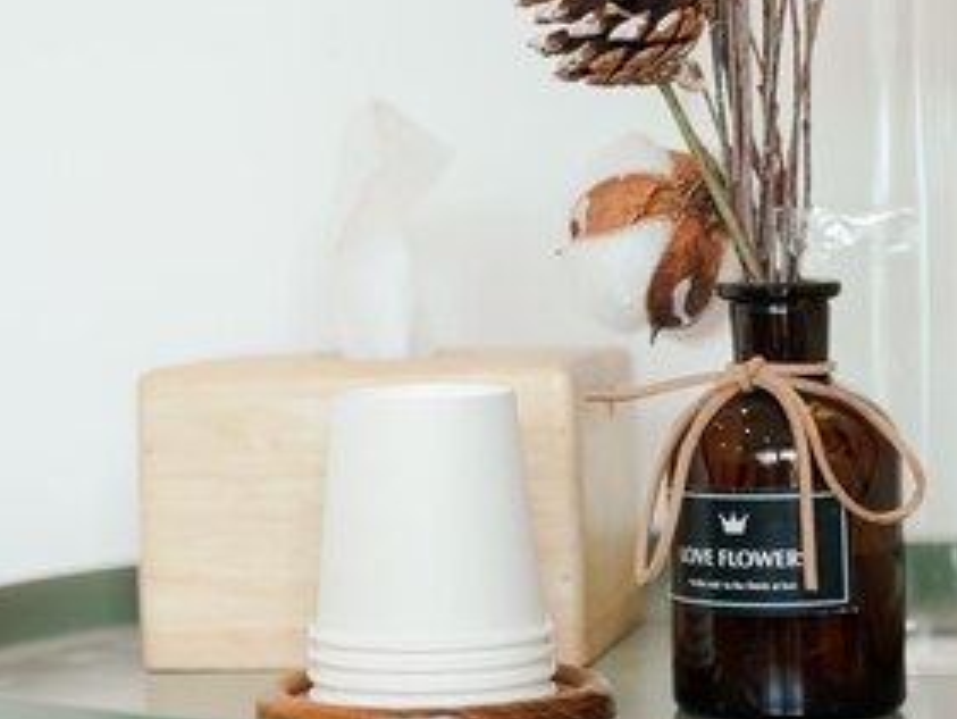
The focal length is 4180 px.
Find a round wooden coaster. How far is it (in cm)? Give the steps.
Pixel: (512, 717)
Edge pixels: (257, 713), (611, 707)
Size in the image = sqrt((611 - 257)**2 + (713 - 707)**2) = 354 px
Real size ~ 9.8 cm
Depth = focal length * real size / size in the image = 4180 * 9.8 / 354 = 115.7 cm
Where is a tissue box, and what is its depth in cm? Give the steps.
Pixel: (277, 499)
Edge pixels: (141, 516), (635, 478)
Size in the image = sqrt((635 - 141)**2 + (516 - 478)**2) = 495 px
Real size ~ 15.0 cm
Depth = focal length * real size / size in the image = 4180 * 15.0 / 495 = 126.7 cm
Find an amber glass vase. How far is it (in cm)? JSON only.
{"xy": [761, 543], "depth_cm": 113.5}
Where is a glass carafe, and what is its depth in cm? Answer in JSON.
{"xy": [951, 114], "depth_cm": 124.4}
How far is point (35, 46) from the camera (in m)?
1.54
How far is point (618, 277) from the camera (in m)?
1.26
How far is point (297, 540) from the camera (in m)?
1.26
